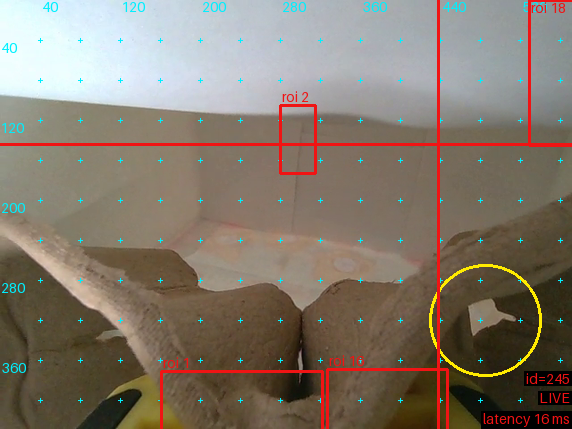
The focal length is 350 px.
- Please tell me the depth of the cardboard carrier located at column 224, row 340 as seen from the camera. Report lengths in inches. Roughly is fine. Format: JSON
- {"answer_in": 3}
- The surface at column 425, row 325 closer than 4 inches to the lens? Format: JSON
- {"answer": true}
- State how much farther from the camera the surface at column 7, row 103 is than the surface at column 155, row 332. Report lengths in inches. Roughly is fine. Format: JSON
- {"answer_in": 5}
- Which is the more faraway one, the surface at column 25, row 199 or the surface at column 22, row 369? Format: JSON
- {"answer": "surface at column 25, row 199"}
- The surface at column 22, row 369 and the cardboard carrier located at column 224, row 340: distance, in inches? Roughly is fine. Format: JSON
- {"answer_in": 3}
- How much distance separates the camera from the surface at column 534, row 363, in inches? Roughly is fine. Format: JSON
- {"answer_in": 4}
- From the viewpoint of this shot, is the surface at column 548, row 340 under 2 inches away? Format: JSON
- {"answer": false}
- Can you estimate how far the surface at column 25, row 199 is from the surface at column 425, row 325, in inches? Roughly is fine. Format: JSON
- {"answer_in": 9}
